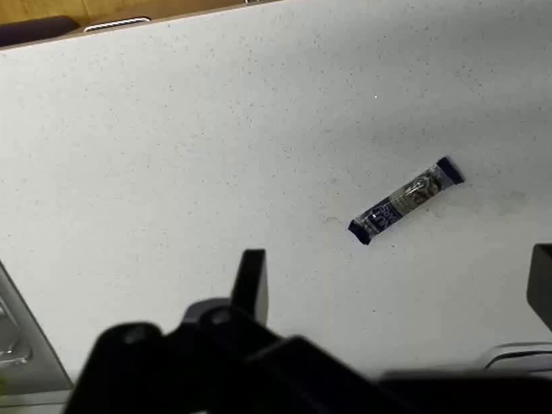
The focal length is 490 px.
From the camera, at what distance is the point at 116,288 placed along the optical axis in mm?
787

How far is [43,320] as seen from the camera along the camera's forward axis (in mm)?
844

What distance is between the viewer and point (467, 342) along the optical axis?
0.759m

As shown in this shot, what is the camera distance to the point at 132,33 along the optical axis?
0.586 m

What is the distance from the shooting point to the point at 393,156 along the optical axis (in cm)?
61.8

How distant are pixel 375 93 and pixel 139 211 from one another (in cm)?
36.5

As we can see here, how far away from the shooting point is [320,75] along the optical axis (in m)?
0.580

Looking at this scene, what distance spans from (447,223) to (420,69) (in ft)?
0.702

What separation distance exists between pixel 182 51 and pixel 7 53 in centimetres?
21.9

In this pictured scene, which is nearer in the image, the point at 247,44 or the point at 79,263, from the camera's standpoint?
the point at 247,44

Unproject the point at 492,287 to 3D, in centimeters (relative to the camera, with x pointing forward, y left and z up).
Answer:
(70.0, -31.8, -11.9)

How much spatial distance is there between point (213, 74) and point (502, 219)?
0.419 m

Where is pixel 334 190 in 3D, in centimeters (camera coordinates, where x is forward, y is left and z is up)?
(65.2, -7.8, 2.2)

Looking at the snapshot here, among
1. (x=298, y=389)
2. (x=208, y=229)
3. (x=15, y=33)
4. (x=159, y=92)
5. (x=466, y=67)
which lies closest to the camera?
(x=298, y=389)

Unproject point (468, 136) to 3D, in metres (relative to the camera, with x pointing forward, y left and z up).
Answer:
(0.593, -0.237, 0.087)

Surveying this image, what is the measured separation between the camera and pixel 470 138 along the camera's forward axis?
59.3 centimetres

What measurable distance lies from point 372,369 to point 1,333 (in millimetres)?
661

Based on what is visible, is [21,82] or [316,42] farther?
[21,82]

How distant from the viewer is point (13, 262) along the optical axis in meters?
0.787

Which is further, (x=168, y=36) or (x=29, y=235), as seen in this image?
(x=29, y=235)

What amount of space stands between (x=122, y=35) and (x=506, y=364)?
74.2cm

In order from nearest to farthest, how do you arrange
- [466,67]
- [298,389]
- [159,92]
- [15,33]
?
[298,389]
[466,67]
[159,92]
[15,33]

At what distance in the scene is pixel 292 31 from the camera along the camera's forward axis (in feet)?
1.837
